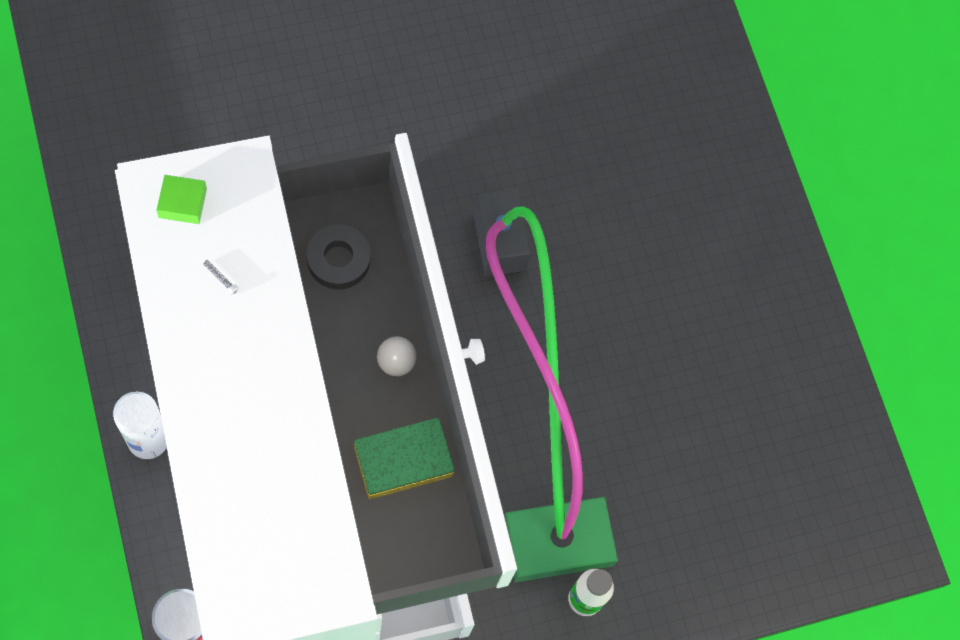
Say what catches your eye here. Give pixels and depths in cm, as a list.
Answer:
- can (177, 616): 185.2 cm

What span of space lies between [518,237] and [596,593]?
49.4cm

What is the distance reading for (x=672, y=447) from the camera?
2094 mm

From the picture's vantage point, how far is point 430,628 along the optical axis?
1.897 metres

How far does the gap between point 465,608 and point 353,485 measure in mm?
298

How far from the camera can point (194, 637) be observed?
184.7cm

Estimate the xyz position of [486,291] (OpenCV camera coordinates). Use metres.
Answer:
(0.009, -0.039, 2.147)

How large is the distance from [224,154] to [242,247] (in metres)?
0.108

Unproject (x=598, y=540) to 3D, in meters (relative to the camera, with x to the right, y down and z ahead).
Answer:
(0.150, 0.280, 2.002)

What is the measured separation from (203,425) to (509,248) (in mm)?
649

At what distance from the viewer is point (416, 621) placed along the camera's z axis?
1977mm

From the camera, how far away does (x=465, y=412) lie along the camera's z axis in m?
1.609

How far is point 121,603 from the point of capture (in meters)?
2.599

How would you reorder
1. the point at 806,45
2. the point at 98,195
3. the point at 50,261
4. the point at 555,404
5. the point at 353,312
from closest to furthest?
the point at 353,312 → the point at 555,404 → the point at 98,195 → the point at 50,261 → the point at 806,45

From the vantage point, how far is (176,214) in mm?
1620

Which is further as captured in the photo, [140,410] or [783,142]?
[783,142]

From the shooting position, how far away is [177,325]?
63.01 inches

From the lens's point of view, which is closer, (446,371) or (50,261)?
(446,371)
